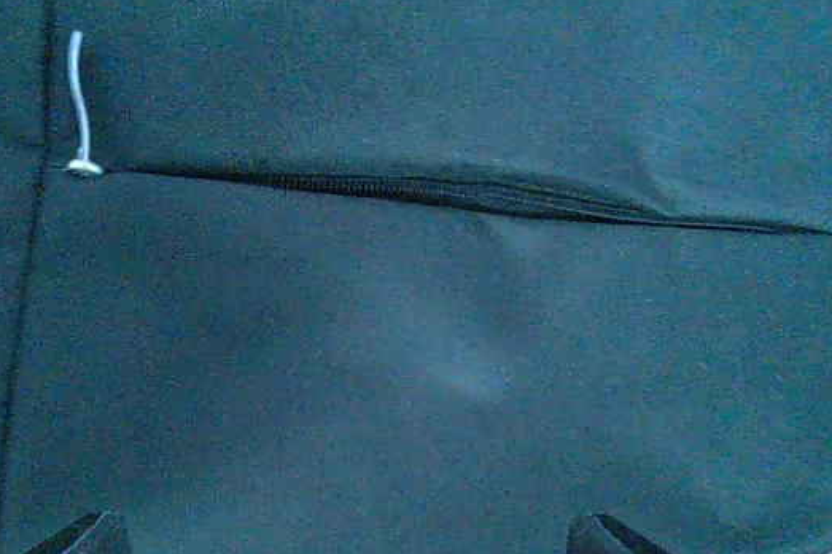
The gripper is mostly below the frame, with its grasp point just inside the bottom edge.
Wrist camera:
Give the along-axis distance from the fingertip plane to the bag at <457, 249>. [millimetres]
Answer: The gripper's remaining advance to be level with the bag at <457, 249> is 118 mm.
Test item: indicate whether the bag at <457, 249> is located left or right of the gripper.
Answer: The bag at <457, 249> is positioned to the gripper's right.
